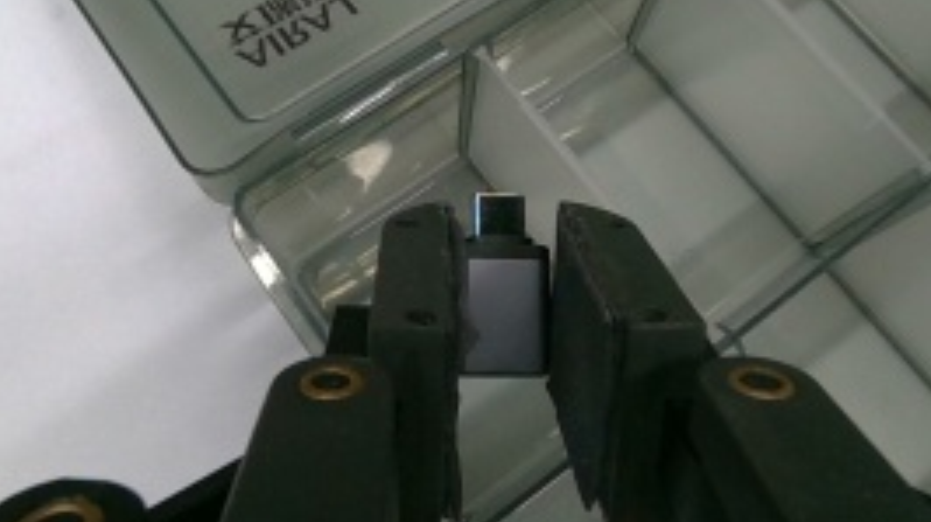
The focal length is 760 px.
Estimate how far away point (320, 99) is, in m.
0.151
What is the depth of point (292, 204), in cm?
16.2
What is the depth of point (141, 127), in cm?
16.8
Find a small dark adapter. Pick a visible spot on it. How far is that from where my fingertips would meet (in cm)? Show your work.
Where the fingertips would meet: pixel (524, 313), depth ≈ 11.2 cm
Small dark adapter: pixel (502, 257), depth ≈ 9.5 cm
Ahead = object depth − fingertip depth = 9.5 − 11.2 = -1.7 cm
Right of the fingertips ≈ -0.4 cm
Down from the fingertips ≈ -0.8 cm
Straight-line distance = √(ahead² + right² + down²) = √((-1.7)² + (-0.4)² + (-0.8)²) = 1.9 cm
